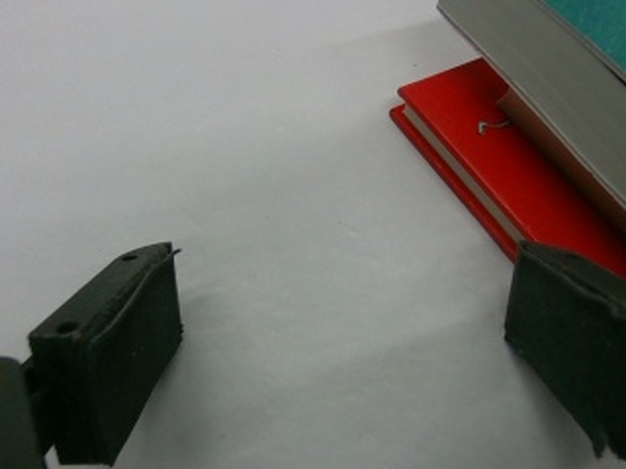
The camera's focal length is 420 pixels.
Q1. Quick one: depth of the red book at (523, 176)?
A1. 11.0cm

Q2. Find the distance between the teal-covered book at (601, 108) and the camera.
A2. 8.4cm

Q3. How far away from the viewer does the surface at (374, 411) sit?
A3. 9.3cm

